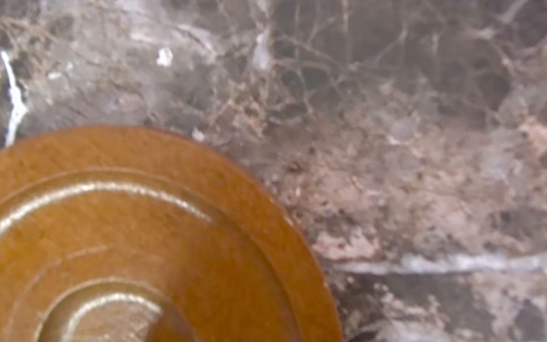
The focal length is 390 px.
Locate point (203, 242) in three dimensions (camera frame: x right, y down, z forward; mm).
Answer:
(-16, 15, 88)

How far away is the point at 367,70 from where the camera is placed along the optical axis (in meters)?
0.10

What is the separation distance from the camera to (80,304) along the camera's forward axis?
9.1 centimetres

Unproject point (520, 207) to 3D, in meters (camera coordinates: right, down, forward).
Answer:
(0.059, 0.008, 0.098)

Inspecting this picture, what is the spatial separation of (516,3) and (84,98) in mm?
106

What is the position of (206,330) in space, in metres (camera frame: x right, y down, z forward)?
(-0.016, 0.035, 0.090)

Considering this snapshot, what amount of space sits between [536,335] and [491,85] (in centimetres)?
5.9

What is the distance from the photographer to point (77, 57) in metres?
0.09

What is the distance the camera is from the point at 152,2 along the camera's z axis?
3.63 inches

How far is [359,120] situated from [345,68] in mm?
12

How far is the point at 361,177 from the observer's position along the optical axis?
0.318 feet

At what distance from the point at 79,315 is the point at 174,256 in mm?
28

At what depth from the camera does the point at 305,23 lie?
93 mm

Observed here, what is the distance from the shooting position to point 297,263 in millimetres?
86

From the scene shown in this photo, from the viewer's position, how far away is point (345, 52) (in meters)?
0.09

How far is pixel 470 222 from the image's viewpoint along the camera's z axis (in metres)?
0.10

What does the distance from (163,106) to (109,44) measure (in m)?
0.02

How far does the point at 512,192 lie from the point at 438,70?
0.03 meters
